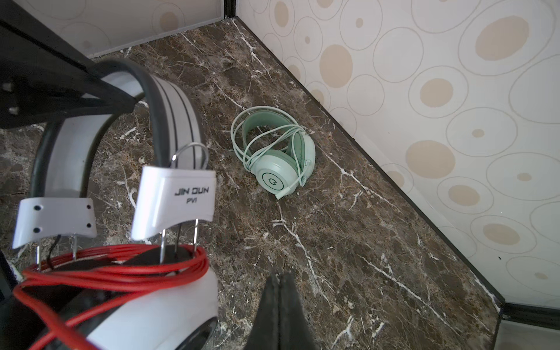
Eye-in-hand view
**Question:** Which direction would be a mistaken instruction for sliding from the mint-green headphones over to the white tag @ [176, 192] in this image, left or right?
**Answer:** right

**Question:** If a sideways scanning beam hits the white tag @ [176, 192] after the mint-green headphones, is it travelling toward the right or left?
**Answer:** left

